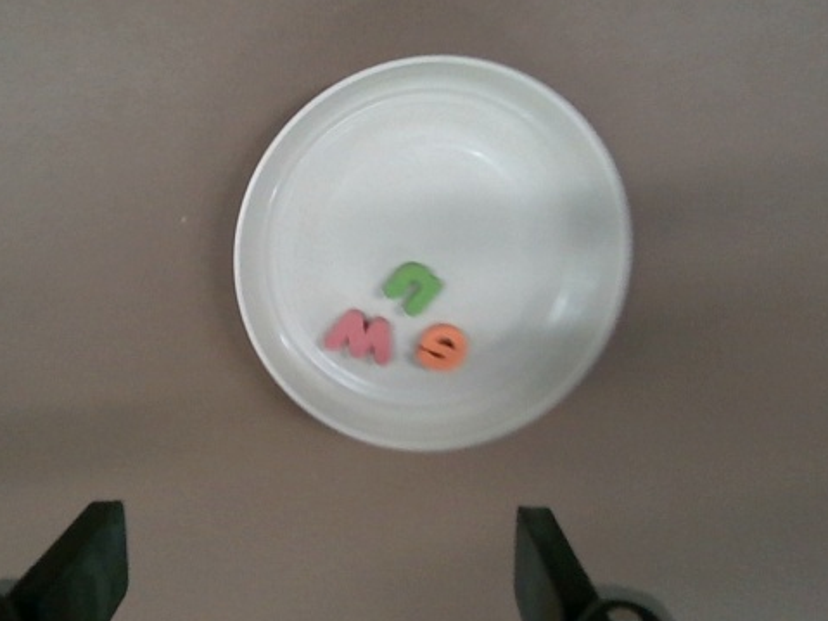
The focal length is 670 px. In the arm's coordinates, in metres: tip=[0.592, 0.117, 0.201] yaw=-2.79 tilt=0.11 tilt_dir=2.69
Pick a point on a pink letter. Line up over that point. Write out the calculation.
Pink letter: at (363, 336)
Spot straight below the gripper: (319, 321)
Offset right in the picture ≈ 0.023 m
Offset up in the picture ≈ -0.007 m
Picture right, in the arm's axes = (cos(yaw), sin(yaw)) = (cos(-2.79), sin(-2.79)) = (-0.939, -0.344)
Picture up, in the arm's axes = (-sin(yaw), cos(yaw)) = (0.344, -0.939)
Move = offset right × picture right + offset up × picture up = 0.023 × (-0.939, -0.344) + (-0.007) × (0.344, -0.939) = (-0.024, -0.001) m
Target = tip + move = (0.592, 0.117) + (-0.024, -0.001) = (0.568, 0.116) m
Distance to move = √((-0.024)² + (-0.001)²) = 0.024 m
Already lined up (within 0.02 m)? 0.024 ≥ 0.02, so no
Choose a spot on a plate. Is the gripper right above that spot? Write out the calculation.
Plate: at (445, 163)
Spot straight below the gripper: (319, 321)
Offset right in the picture ≈ 0.065 m
Offset up in the picture ≈ 0.082 m
Picture right, in the arm's axes = (cos(yaw), sin(yaw)) = (cos(-2.79), sin(-2.79)) = (-0.939, -0.344)
Picture up, in the arm's axes = (-sin(yaw), cos(yaw)) = (0.344, -0.939)
Move = offset right × picture right + offset up × picture up = 0.065 × (-0.939, -0.344) + 0.082 × (0.344, -0.939) = (-0.033, -0.099) m
Target = tip + move = (0.592, 0.117) + (-0.033, -0.099) = (0.559, 0.018) m
Distance to move = √((-0.033)² + (-0.099)²) = 0.104 m
Lined up (within 0.02 m)? 0.104 ≥ 0.02, so no
